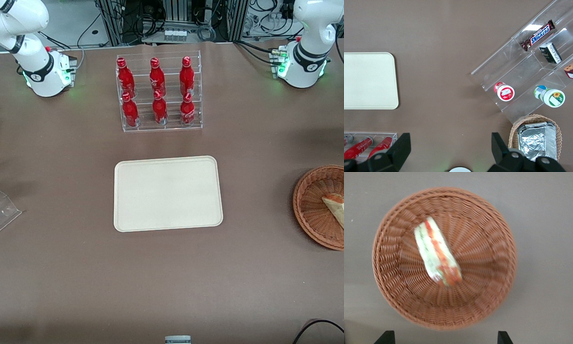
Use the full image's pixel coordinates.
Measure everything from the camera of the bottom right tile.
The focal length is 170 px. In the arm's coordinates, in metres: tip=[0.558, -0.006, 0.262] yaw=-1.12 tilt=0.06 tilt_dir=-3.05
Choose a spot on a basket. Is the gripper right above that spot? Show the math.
Basket: pixel (493, 280)
Spot straight below the gripper: (457, 275)
Gap right in the image: about 0.082 m
Gap up in the image: about -0.007 m
Image right, in the arm's axes = (cos(yaw), sin(yaw)) = (cos(-1.12), sin(-1.12)) = (0.436, -0.900)
Image up, in the arm's axes = (-sin(yaw), cos(yaw)) = (0.900, 0.436)
Move = gap right * image right + gap up * image up = 0.082 * (0.436, -0.900) + (-0.007) * (0.900, 0.436) = (0.029, -0.077) m
Target = tip + move = (0.558, -0.006) + (0.029, -0.077) = (0.587, -0.083) m
Length of the move = sqrt(0.029^2 + (-0.077)^2) = 0.082 m
Lined up (within 0.02 m)? 0.082 >= 0.02, so no
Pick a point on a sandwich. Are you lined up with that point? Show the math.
Sandwich: pixel (437, 253)
Spot straight below the gripper: (457, 275)
Gap right in the image: about -0.029 m
Gap up in the image: about 0.062 m
Image right, in the arm's axes = (cos(yaw), sin(yaw)) = (cos(-1.12), sin(-1.12)) = (0.436, -0.900)
Image up, in the arm's axes = (-sin(yaw), cos(yaw)) = (0.900, 0.436)
Move = gap right * image right + gap up * image up = -0.029 * (0.436, -0.900) + 0.062 * (0.900, 0.436) = (0.043, 0.053) m
Target = tip + move = (0.558, -0.006) + (0.043, 0.053) = (0.601, 0.047) m
Length of the move = sqrt(0.043^2 + 0.053^2) = 0.068 m
Lined up (within 0.02 m)? 0.068 >= 0.02, so no
